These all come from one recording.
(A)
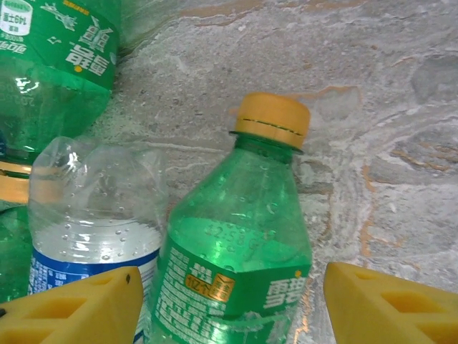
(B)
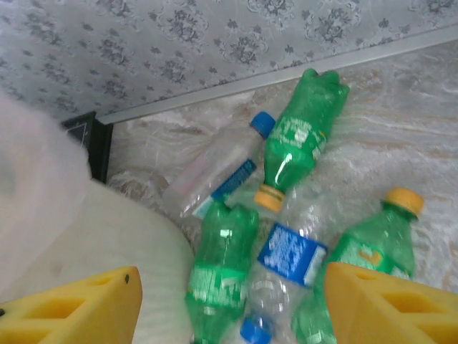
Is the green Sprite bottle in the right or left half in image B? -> Right
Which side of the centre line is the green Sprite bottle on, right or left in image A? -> Left
